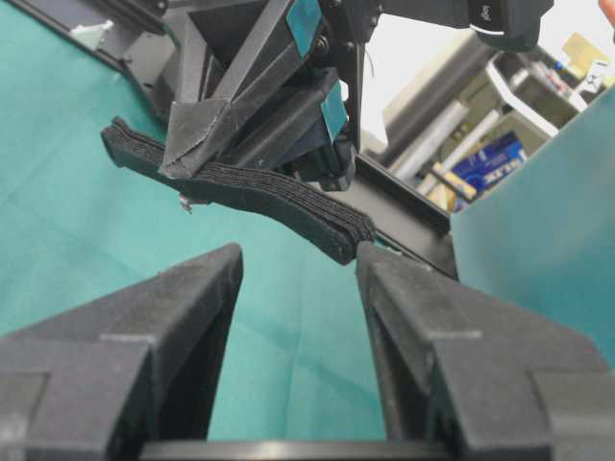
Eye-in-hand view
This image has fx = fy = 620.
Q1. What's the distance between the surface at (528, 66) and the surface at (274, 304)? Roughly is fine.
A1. 216 centimetres.

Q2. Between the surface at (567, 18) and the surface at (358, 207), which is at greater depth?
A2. The surface at (567, 18).

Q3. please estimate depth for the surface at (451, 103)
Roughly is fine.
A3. 284 centimetres.

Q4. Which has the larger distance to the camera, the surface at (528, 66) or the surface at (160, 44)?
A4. The surface at (528, 66).

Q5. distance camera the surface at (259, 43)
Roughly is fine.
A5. 23 centimetres.

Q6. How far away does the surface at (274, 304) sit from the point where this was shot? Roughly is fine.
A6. 53 centimetres.

